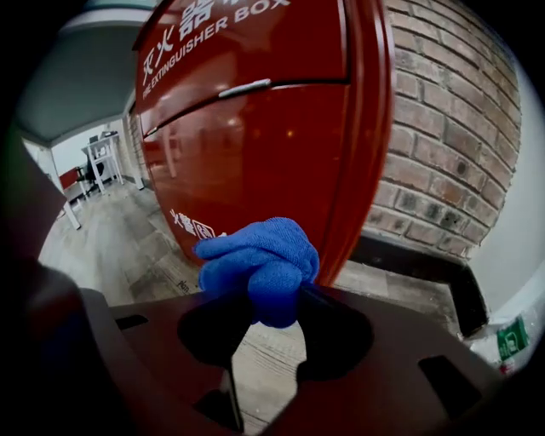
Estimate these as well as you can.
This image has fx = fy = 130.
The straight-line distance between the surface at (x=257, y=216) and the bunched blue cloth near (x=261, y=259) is 0.035 m.
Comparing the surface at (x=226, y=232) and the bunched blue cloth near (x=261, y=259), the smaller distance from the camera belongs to the bunched blue cloth near (x=261, y=259).
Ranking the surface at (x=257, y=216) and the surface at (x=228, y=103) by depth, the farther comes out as the surface at (x=257, y=216).
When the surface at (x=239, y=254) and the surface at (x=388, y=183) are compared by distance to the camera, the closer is the surface at (x=239, y=254).
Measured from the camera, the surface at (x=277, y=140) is 0.067 m away.
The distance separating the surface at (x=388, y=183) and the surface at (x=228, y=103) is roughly 0.304 m.
